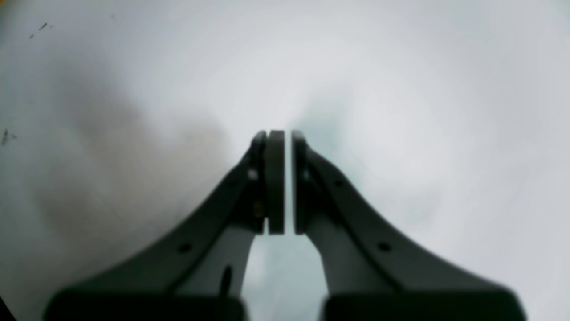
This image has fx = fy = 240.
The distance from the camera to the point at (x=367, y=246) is six centimetres.
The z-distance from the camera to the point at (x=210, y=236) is six centimetres.
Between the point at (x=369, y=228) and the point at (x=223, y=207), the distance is four centimetres.
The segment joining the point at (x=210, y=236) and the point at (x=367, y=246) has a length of four centimetres.
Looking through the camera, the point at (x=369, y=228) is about six centimetres away.
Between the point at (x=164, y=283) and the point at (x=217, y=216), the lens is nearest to the point at (x=164, y=283).
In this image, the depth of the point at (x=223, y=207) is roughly seven centimetres.
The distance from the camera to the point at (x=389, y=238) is six centimetres.
